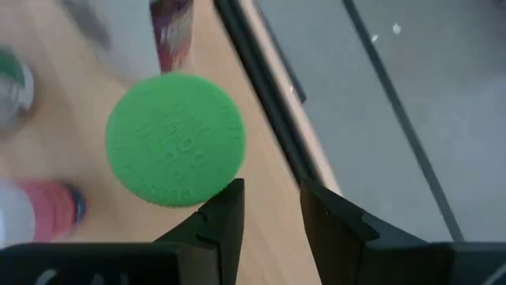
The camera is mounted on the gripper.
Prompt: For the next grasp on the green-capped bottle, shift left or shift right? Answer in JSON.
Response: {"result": "left"}

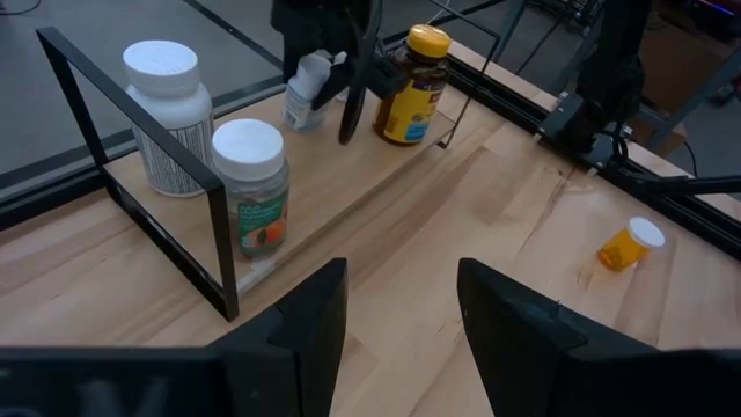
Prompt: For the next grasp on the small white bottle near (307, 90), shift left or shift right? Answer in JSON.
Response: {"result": "left"}

